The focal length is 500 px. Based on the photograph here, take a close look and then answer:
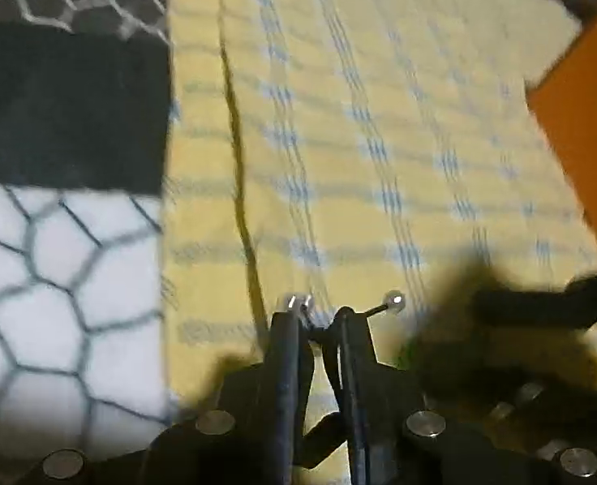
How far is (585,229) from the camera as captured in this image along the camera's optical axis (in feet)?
0.914

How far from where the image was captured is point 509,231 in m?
0.244

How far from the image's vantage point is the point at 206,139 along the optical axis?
7.78 inches

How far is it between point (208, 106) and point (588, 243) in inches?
9.27

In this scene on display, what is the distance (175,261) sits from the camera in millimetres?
166

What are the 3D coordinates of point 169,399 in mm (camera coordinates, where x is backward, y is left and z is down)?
(-142, 39, 48)

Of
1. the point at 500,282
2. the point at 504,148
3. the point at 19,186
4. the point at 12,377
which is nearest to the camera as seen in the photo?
the point at 12,377

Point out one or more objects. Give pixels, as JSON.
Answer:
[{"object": "black cord", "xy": [328, 322]}]

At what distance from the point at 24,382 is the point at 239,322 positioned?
0.072 m

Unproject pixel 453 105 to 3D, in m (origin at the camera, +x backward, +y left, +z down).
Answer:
(-0.288, -0.095, -0.083)

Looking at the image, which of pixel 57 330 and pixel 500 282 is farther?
pixel 500 282

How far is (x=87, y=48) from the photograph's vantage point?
20.0cm

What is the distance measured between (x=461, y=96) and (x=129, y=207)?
22.4cm

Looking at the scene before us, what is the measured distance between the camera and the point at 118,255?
0.526 ft

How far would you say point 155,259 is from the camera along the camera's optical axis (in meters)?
0.165

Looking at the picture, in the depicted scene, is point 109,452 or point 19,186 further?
point 19,186

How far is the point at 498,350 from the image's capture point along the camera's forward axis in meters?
0.200

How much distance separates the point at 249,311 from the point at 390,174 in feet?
0.335
